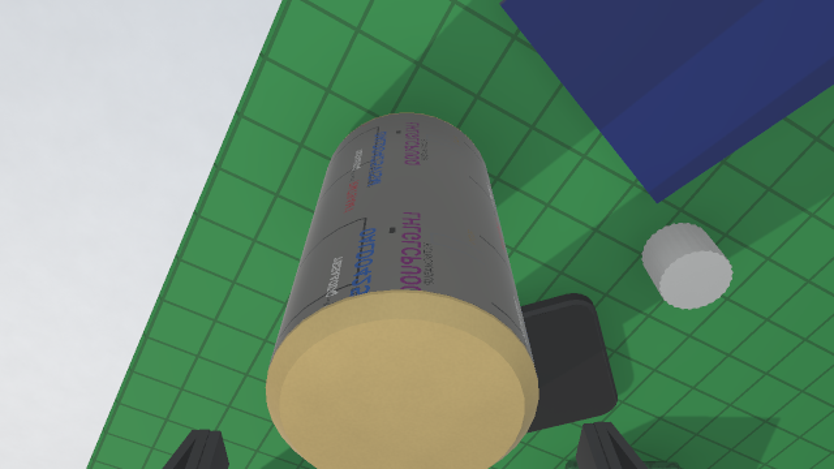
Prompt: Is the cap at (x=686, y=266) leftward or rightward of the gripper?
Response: Right.

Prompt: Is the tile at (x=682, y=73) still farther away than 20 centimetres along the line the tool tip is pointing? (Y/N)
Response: N.

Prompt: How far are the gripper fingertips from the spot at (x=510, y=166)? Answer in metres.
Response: Around 0.148 metres, I'd say.

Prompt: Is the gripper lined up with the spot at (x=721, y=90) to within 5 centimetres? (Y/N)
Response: N.

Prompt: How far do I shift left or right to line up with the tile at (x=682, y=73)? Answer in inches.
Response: From here, 4.1 inches right.

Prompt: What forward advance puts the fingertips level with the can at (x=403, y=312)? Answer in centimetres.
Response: 2.2 centimetres more.

